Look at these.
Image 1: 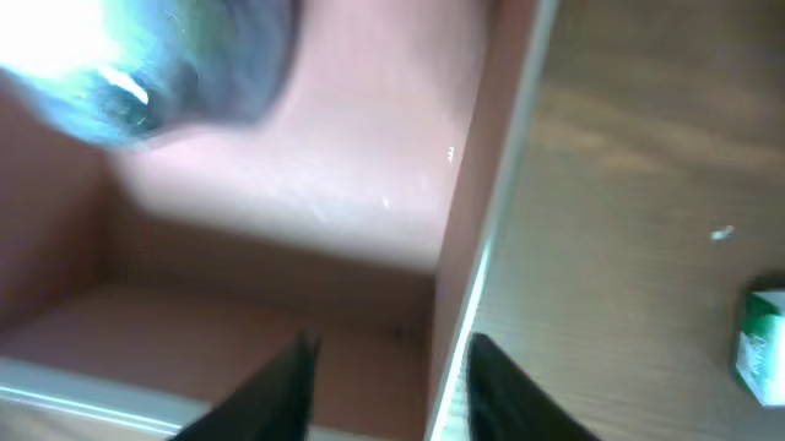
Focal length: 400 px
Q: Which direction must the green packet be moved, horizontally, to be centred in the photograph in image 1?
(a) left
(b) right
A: (a)
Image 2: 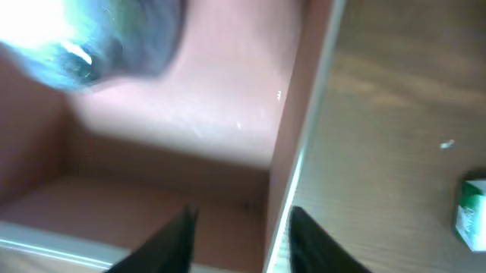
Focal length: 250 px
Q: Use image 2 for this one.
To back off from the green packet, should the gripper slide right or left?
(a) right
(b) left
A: (b)
